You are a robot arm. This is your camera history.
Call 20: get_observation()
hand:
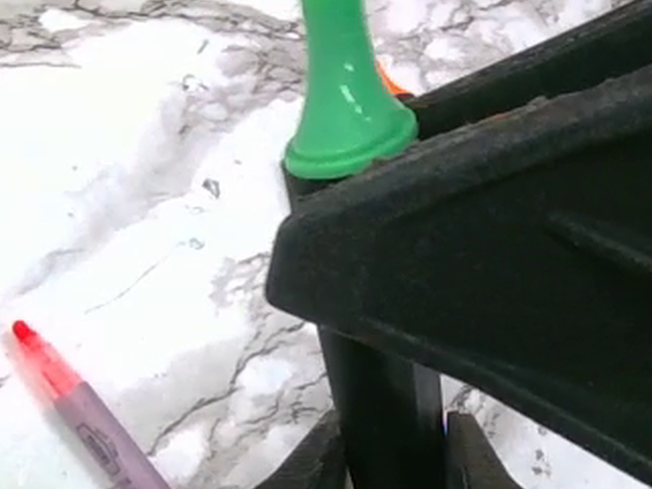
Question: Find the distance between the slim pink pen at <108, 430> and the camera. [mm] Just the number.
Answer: 235

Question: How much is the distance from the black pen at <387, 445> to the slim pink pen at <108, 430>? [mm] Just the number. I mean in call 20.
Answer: 141

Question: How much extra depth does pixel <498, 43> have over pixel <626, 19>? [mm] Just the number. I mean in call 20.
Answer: 335

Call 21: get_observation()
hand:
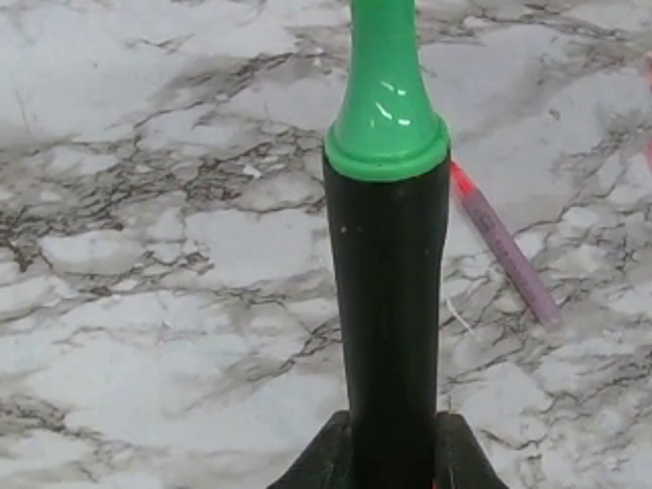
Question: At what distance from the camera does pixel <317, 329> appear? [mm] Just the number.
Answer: 352

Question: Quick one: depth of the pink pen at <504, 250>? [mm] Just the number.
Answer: 387

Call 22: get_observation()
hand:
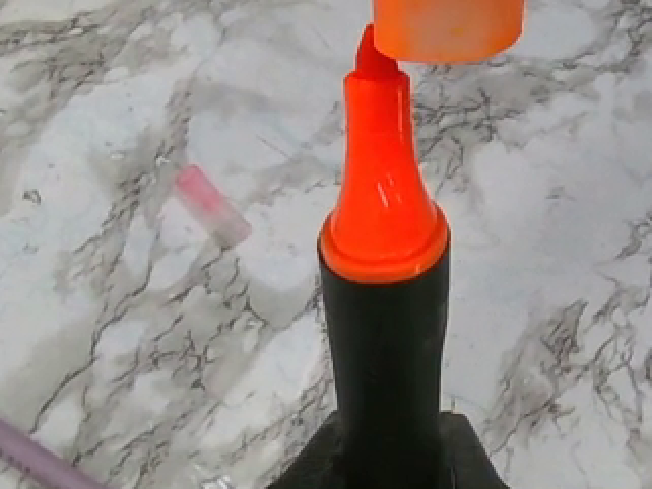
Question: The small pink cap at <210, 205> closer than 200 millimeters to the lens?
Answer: no

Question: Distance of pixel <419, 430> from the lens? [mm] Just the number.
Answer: 110

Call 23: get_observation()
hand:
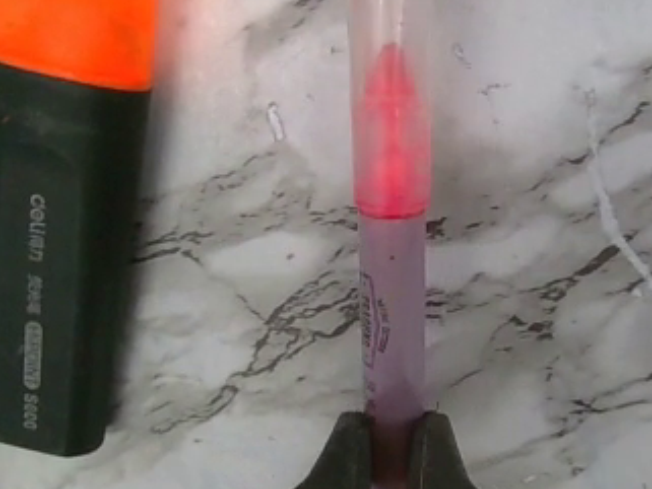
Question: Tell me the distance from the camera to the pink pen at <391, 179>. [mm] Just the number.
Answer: 127

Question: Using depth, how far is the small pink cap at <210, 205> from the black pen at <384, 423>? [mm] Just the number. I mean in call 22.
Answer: 274

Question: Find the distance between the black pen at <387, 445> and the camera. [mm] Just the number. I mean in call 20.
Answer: 116

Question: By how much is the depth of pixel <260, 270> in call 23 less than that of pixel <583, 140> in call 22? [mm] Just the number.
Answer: 307

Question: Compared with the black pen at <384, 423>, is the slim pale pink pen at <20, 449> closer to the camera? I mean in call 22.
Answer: no

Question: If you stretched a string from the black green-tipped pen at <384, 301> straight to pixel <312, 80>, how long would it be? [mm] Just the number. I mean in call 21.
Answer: 344

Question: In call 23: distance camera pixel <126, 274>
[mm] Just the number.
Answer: 158

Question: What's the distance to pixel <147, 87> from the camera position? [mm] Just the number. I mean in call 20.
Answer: 313

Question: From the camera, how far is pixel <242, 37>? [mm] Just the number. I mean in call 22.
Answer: 435

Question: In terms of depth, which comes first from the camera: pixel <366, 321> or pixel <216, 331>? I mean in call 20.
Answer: pixel <366, 321>

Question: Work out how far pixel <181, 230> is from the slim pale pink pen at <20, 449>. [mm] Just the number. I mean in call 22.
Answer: 117

